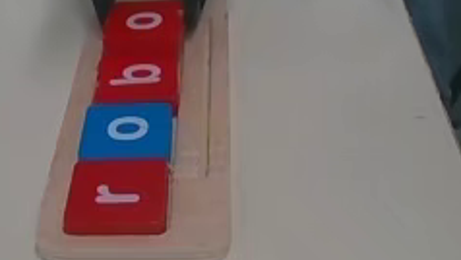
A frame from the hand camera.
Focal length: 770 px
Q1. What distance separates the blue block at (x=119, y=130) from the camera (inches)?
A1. about 10 in

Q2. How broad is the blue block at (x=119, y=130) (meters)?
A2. about 0.03 m

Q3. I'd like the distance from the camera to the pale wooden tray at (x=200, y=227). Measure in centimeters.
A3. about 23 cm

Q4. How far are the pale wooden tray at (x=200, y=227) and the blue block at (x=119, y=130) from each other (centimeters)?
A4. about 5 cm

